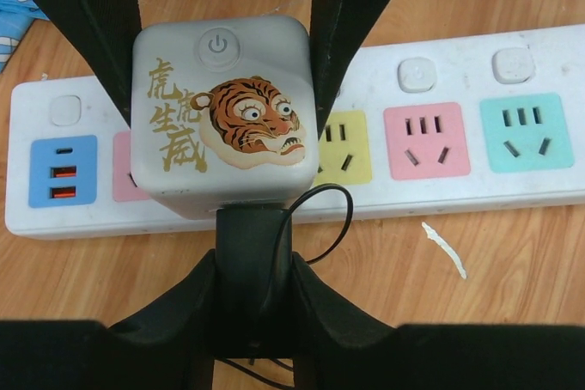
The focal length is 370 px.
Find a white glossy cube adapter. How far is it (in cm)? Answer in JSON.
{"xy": [225, 129], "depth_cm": 10.7}
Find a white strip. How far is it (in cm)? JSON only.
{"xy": [432, 235], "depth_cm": 18.7}
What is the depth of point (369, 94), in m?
0.169
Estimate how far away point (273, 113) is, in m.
0.107
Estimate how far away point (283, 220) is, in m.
0.120
